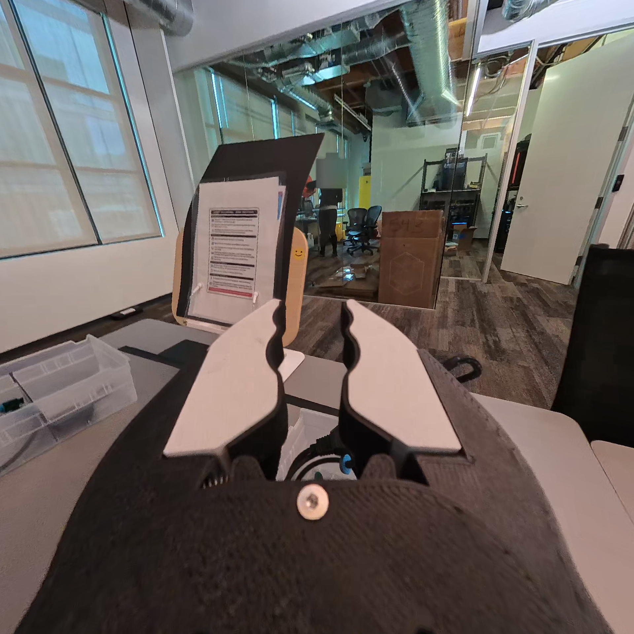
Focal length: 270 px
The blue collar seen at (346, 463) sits 0.290 m from the camera.
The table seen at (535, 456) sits 0.422 m from the camera.
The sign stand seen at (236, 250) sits 0.543 m from the camera.
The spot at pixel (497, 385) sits 1.641 m from the camera.
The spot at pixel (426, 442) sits 0.064 m from the camera.
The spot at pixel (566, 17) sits 2.419 m from the camera.
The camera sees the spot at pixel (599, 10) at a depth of 2.335 m.
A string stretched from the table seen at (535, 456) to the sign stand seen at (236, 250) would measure 0.634 m.
